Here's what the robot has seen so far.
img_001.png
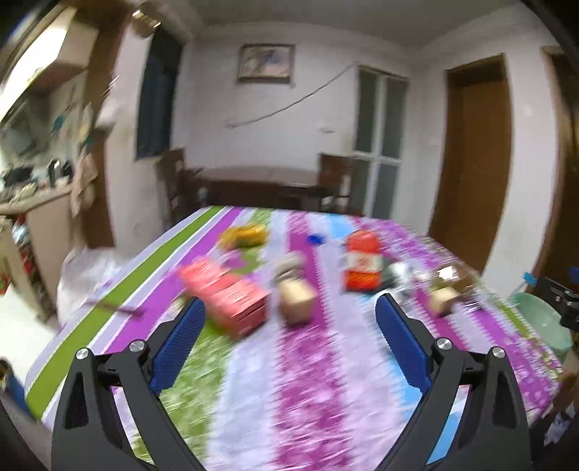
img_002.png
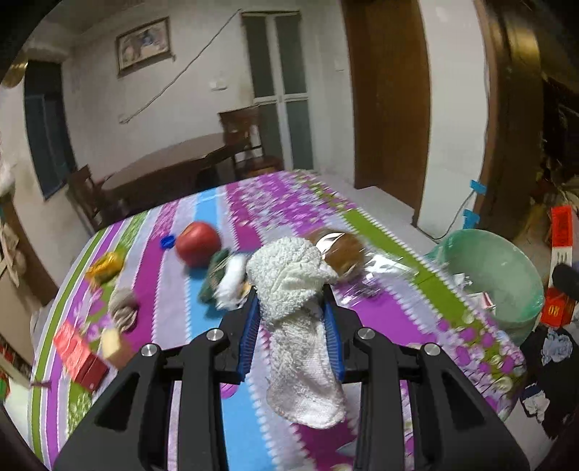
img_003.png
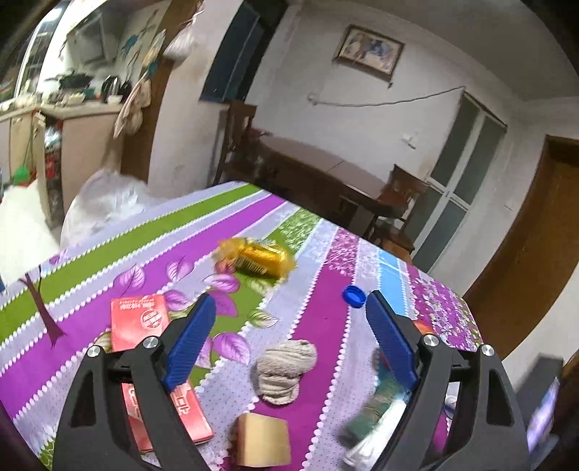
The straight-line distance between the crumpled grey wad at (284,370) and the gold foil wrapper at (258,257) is 0.162 m.
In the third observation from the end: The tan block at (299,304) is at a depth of 0.251 m.
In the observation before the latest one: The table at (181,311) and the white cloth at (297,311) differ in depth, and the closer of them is the white cloth.
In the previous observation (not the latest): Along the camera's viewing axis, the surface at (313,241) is 0.300 m out.
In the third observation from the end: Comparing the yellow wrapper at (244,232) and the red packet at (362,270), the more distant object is the yellow wrapper.
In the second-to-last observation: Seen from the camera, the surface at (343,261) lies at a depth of 0.277 m.
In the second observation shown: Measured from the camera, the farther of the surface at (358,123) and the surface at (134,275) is the surface at (358,123).
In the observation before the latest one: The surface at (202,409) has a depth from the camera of 0.043 m.
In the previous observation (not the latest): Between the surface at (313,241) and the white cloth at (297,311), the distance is 0.204 m.
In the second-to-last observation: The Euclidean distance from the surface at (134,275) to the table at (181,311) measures 0.169 m.
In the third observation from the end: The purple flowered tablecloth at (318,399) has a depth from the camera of 0.166 m.
